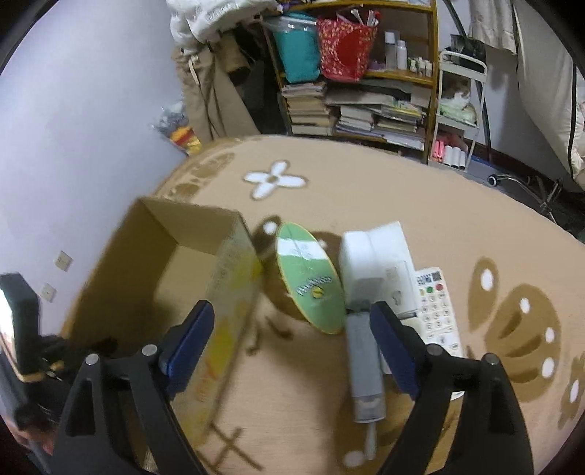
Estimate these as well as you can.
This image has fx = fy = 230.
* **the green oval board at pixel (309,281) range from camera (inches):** 9.4
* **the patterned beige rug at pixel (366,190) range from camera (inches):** 12.0
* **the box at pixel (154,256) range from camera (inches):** 10.0
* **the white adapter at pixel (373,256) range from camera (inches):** 7.7
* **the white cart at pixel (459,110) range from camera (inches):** 22.5
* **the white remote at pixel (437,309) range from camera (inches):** 7.3
